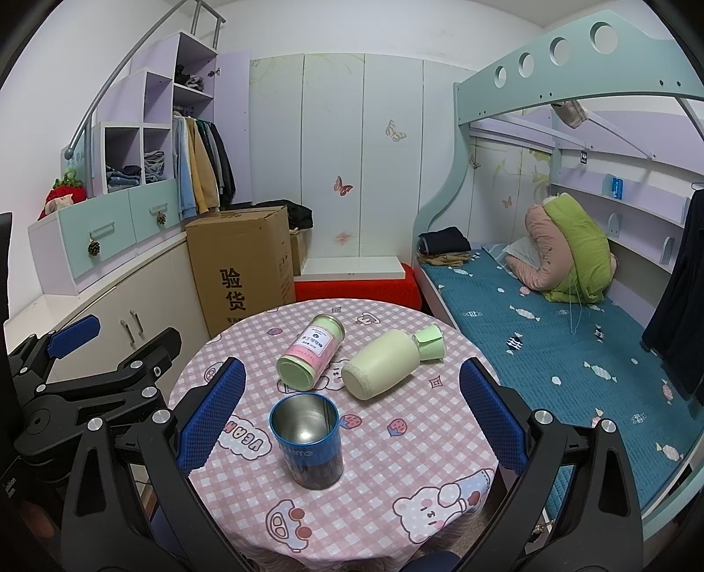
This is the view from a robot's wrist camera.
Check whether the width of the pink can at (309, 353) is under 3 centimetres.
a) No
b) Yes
a
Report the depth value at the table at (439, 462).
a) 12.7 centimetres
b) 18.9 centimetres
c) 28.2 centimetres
c
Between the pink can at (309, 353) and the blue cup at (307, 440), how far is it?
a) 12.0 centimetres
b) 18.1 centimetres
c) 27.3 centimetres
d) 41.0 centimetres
b
